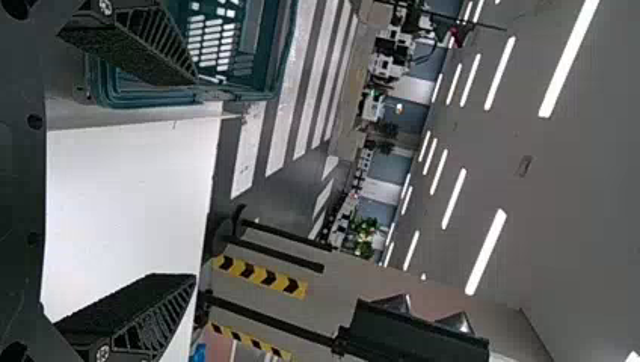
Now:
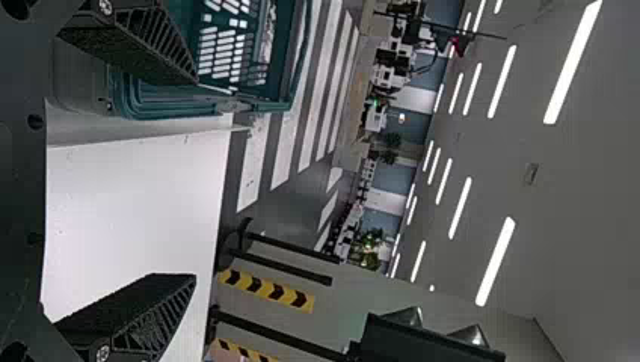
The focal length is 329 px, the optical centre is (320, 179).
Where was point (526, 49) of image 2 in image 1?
[525, 41]
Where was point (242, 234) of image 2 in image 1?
[236, 221]
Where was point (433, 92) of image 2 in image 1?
[432, 83]
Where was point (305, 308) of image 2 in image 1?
[297, 294]
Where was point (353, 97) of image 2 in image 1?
[351, 85]
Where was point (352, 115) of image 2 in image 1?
[349, 103]
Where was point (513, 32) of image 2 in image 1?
[513, 23]
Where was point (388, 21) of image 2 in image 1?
[388, 9]
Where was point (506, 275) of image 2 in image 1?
[496, 265]
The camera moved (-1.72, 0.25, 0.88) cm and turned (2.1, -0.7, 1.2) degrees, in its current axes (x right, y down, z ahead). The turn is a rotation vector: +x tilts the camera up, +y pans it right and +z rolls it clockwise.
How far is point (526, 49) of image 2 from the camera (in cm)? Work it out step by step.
Same point in image 1: (525, 41)
Lens distortion: small
With the camera's turn undone = (525, 41) rotated by (-2.1, 0.7, -1.2) degrees = (525, 50)
Shift in x = 525 - 526 = -1 px, too small to triangulate
Estimated depth ≈ 500.1 cm
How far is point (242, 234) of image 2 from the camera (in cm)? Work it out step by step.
Same point in image 1: (236, 221)
Lens distortion: small
With the camera's turn undone = (236, 221) rotated by (-2.1, 0.7, -1.2) degrees = (241, 235)
Shift in x = 241 - 242 = -1 px, too small to triangulate
Estimated depth ≈ 289.5 cm
